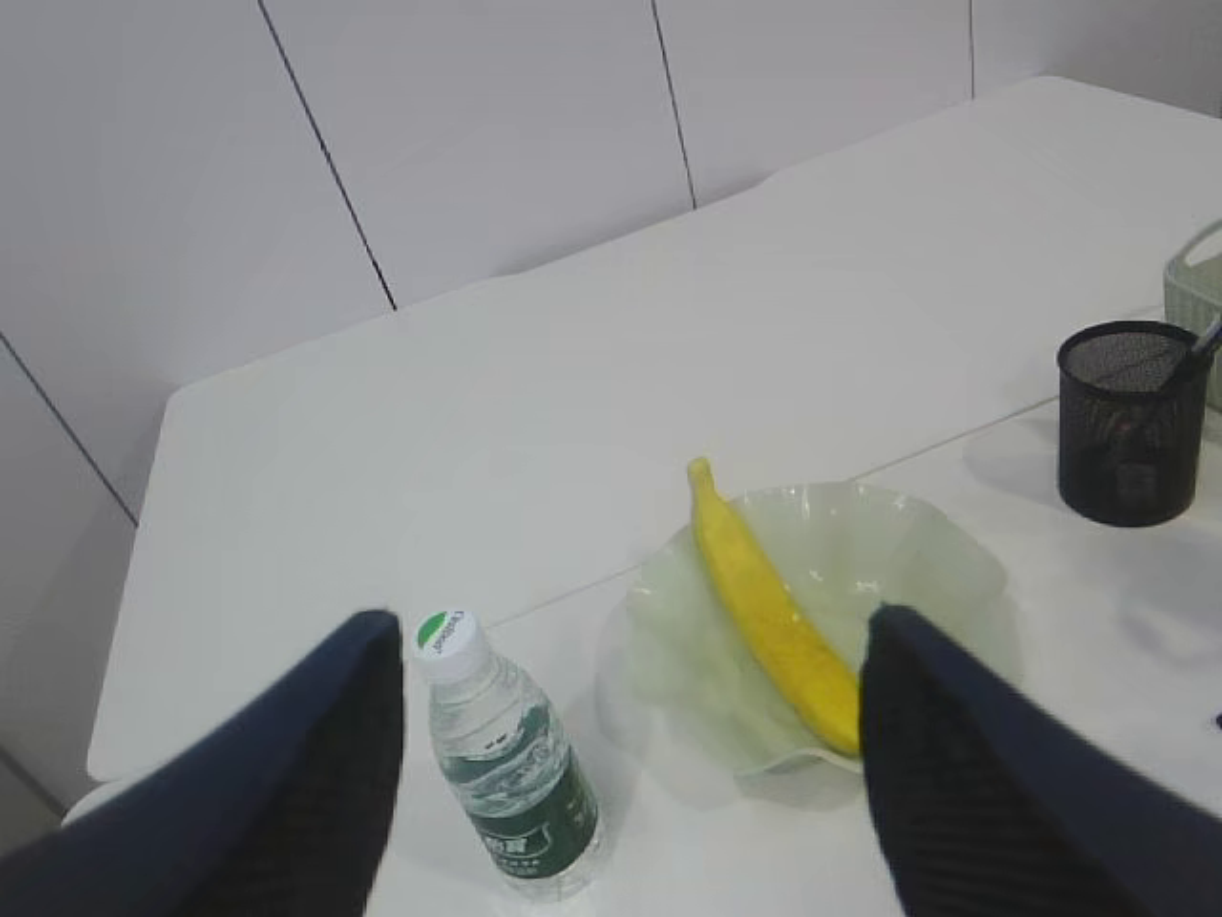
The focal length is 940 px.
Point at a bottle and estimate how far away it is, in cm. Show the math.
Location: (503, 749)
Edge pixels: (449, 781), (560, 725)
Span in the image = sqrt((560 - 449)^2 + (781 - 725)^2) = 124 px
True span: about 5.6 cm
Distance from the camera = focal length * true span / span in the image = 940 * 5.6 / 124 = 42.5 cm
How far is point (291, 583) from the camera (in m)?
0.755
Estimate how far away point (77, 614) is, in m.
1.233
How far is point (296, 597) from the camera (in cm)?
74.0
